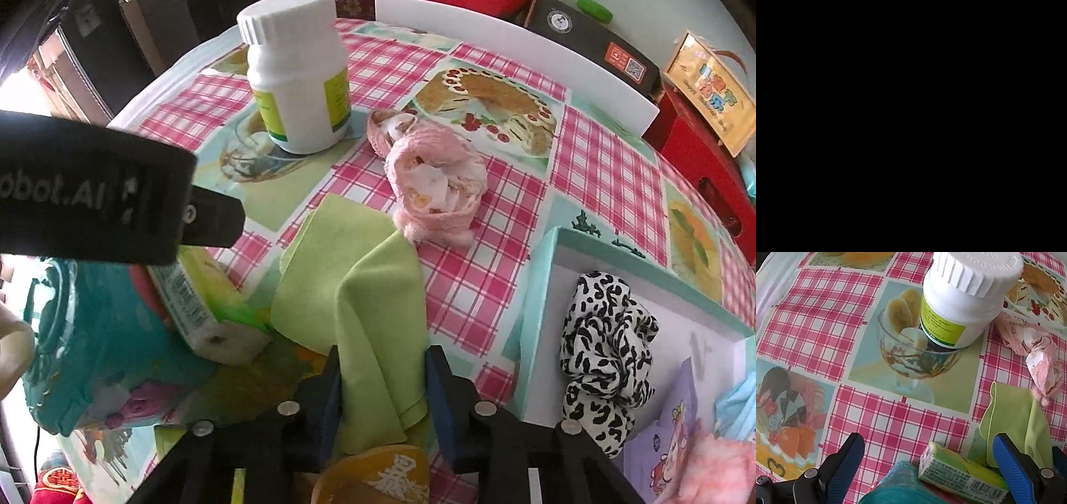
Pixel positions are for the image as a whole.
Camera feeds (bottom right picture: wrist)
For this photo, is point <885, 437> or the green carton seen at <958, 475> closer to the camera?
the green carton seen at <958, 475>
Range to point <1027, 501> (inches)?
2.2 in
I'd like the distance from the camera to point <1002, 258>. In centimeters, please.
7.5 cm
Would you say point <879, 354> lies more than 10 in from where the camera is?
nope
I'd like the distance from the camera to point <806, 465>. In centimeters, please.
14.8 cm
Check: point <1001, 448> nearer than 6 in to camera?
yep
